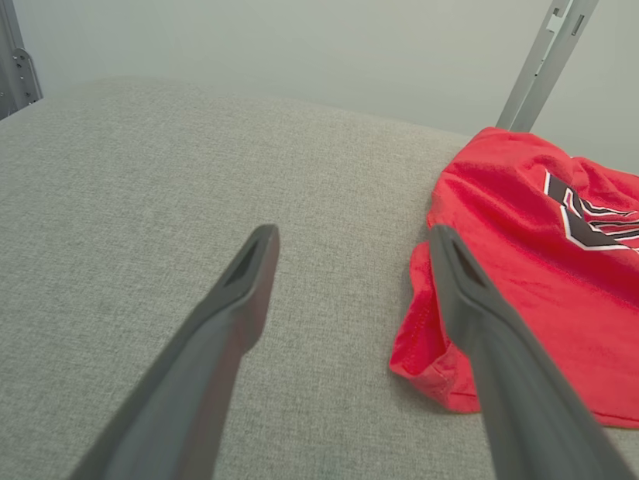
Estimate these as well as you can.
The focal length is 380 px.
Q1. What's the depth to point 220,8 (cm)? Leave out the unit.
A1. 65.9

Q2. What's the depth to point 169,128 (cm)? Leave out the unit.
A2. 34.5

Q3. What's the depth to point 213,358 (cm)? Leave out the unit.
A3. 7.1

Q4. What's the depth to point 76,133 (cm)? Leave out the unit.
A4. 32.4

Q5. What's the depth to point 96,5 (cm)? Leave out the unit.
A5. 67.2

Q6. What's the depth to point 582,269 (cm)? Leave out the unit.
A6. 25.6

